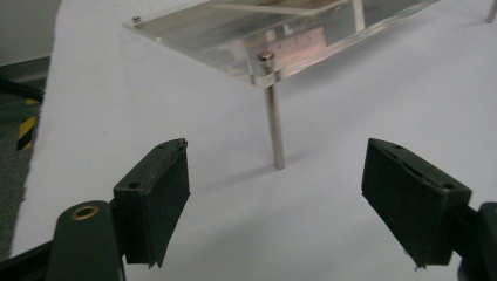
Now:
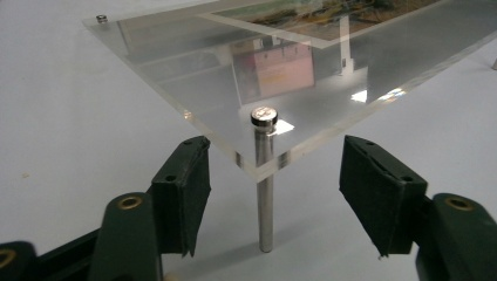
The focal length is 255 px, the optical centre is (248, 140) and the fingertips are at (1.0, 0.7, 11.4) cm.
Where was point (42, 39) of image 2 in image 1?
[94, 41]
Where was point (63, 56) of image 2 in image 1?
[112, 52]
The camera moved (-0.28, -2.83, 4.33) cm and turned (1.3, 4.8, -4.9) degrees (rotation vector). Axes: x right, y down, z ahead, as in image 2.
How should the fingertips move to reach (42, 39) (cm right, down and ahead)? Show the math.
In image 1: (94, 41)
Lens distortion: small
With the camera's turn undone = (94, 41) rotated by (-1.3, -4.8, 4.9) degrees = (74, 28)
Shift in x = 74 - 42 = 32 px
Pixels from centre = 74 - 248 = -174 px
Depth = (focal length · move right - pixels from centre · move ahead) / shift = (255 · (-0.28) - (-174) · 4.33) / 32 = (-71.4 - (-753.42)) / 32 = 682.02 / 32 = 21.3 cm
Right of the camera ≈ -17.4 cm
Down from the camera ≈ -8.6 cm
From the fingertips = (right, down, depth) - fingertips = (-17.4, -8.6, 21.3) - (1.0, 0.7, 11.4) = (-18.4, -9.3, 9.9) cm
Would closing now pinch that exact spot? no
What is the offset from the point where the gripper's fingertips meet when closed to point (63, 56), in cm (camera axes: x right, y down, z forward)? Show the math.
In image 1: (112, 52)
Lens distortion: small
With the camera's turn undone = (112, 52) rotated by (-1.3, -4.8, 4.9) degrees = (93, 42)
Shift in x = 93 - 63 = 30 px
Pixels from centre = 93 - 248 = -155 px
Depth = (focal length · move right - pixels from centre · move ahead) / shift = (255 · (-0.28) - (-155) · 4.33) / 30 = (-71.4 - (-671.15)) / 30 = 599.75 / 30 = 20.0 cm
Right of the camera ≈ -14.7 cm
Down from the camera ≈ -6.7 cm
From the fingertips = (right, down, depth) - fingertips = (-14.7, -6.7, 20.0) - (1.0, 0.7, 11.4) = (-15.7, -7.4, 8.6) cm
Would closing now pinch that exact spot? no
